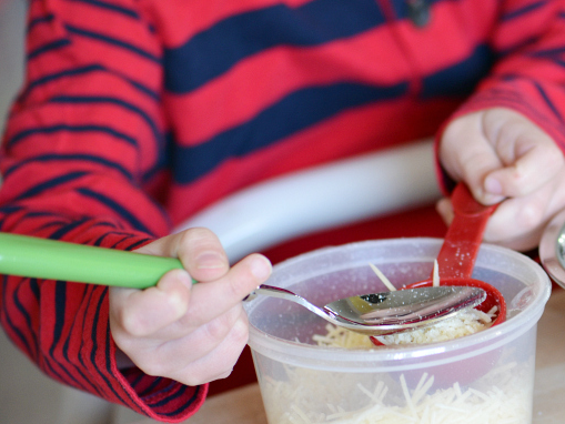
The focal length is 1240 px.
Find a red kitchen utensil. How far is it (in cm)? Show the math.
Location: (465, 251)
Opposite edges: (463, 183), (492, 324)
Apparent span = sqrt((492 - 463)^2 + (324 - 183)^2) = 144 px
Actual span: about 6.2 cm
Distance from the camera = focal length * actual span / apparent span = 1240 * 6.2 / 144 = 53.4 cm
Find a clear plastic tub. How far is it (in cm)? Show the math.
Location: (396, 389)
Opposite edges: (259, 382), (532, 389)
Apparent span = sqrt((532 - 259)^2 + (389 - 382)^2) = 273 px
Actual span: about 10.2 cm
Distance from the camera = focal length * actual span / apparent span = 1240 * 10.2 / 273 = 46.3 cm
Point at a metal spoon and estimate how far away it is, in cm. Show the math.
Location: (387, 306)
Opposite edges: (248, 298), (485, 298)
Apparent span = 485 - 248 = 237 px
Actual span: about 9.5 cm
Distance from the camera = focal length * actual span / apparent span = 1240 * 9.5 / 237 = 49.7 cm
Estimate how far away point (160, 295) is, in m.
0.42
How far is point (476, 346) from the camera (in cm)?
45.0
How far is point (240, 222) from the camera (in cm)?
61.9
